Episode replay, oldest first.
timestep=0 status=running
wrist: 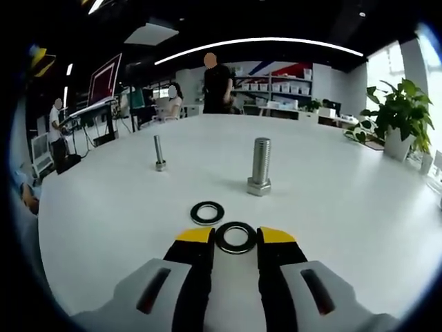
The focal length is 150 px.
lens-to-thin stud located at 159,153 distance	21.5 centimetres
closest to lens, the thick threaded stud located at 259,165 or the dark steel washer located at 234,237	the dark steel washer
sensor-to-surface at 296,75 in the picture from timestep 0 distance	339.3 centimetres
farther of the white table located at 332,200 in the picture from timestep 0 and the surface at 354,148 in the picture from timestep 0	the surface at 354,148 in the picture from timestep 0
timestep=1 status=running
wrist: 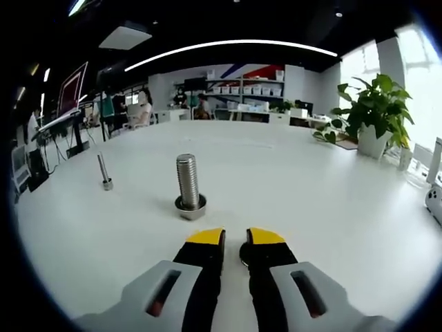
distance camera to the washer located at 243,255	10.3 centimetres
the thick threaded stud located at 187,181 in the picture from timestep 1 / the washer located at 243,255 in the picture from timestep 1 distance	8.3 centimetres
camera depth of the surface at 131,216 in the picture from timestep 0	12.1 centimetres
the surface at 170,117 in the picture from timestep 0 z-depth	195.7 centimetres
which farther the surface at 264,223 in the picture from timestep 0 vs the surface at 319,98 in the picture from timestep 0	the surface at 319,98 in the picture from timestep 0
